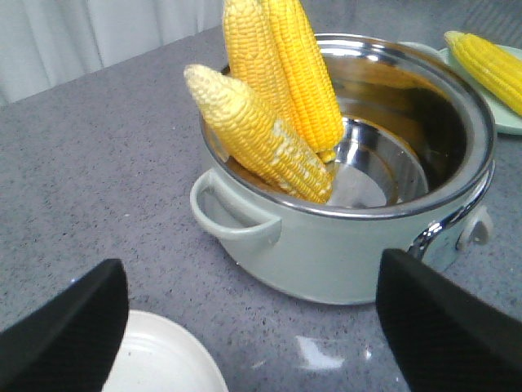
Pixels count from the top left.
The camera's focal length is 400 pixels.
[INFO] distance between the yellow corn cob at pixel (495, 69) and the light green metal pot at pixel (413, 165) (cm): 25.0
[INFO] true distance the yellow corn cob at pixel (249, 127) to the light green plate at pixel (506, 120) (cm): 41.4
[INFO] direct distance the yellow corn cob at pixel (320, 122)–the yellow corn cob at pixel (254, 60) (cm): 8.5
